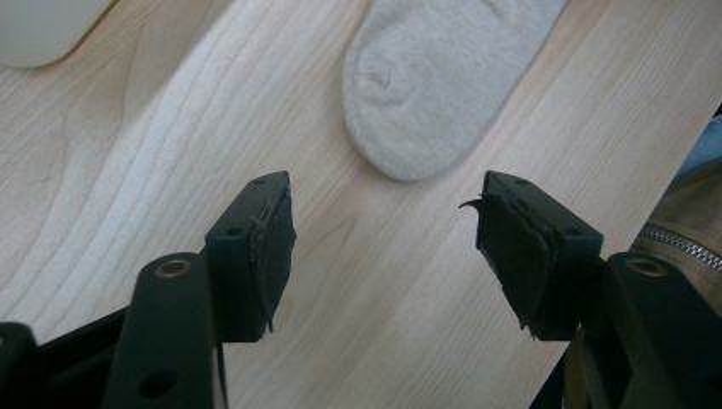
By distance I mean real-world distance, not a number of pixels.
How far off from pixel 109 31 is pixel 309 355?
0.178 metres

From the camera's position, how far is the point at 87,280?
165 mm

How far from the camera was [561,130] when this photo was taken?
191 millimetres

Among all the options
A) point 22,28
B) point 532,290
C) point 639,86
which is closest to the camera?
point 532,290

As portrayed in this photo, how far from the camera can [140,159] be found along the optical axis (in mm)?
170

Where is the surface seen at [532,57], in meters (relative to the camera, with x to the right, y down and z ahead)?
(0.089, -0.077, 0.192)

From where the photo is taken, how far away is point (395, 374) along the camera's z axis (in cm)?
17.6

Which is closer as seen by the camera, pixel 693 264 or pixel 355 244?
pixel 355 244

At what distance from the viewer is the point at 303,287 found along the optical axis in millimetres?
174

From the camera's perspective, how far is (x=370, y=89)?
0.183 meters

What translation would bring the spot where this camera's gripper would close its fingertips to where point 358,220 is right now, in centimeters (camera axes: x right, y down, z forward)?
(-1.1, 0.6, 6.7)

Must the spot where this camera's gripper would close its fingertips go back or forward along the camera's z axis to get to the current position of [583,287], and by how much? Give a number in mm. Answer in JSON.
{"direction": "back", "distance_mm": 34}

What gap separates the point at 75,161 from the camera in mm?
168

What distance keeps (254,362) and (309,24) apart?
6.44 inches

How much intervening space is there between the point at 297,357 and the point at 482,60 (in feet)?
0.567

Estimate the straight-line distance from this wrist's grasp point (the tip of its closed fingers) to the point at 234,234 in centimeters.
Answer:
4.9

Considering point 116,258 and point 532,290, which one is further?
point 116,258

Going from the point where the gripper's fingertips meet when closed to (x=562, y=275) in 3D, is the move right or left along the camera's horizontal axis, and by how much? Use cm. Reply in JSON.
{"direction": "right", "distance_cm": 3.2}

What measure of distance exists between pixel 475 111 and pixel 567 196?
6.5 centimetres

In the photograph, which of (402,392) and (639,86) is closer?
(402,392)

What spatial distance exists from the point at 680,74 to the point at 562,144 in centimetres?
8.0

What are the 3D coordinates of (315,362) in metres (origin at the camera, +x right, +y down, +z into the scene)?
(-0.021, 0.074, 0.173)

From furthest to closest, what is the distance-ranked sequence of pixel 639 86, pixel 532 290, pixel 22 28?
pixel 639 86 → pixel 22 28 → pixel 532 290

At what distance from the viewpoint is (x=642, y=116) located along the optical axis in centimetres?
19.6

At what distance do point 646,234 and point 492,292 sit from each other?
0.132 metres

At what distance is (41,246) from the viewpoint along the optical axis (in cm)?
16.4

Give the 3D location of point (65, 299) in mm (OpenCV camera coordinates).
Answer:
(-132, 42, 164)
